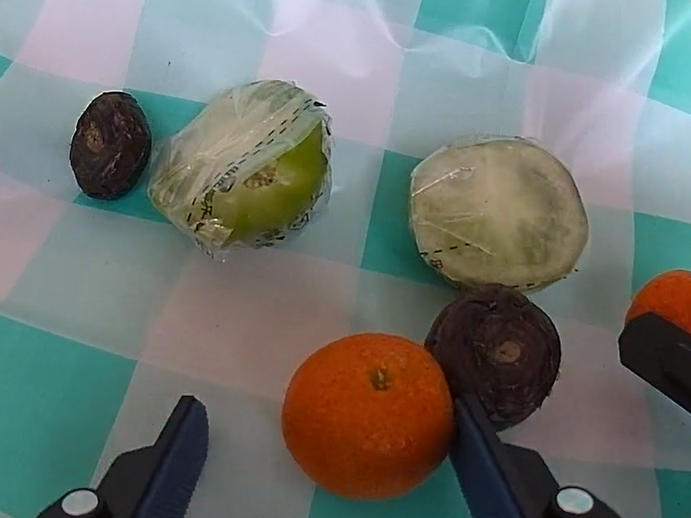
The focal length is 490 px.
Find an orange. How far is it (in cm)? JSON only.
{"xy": [369, 421], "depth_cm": 10.4}
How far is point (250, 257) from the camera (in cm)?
16.7
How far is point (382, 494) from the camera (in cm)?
10.8
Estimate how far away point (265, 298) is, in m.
0.157
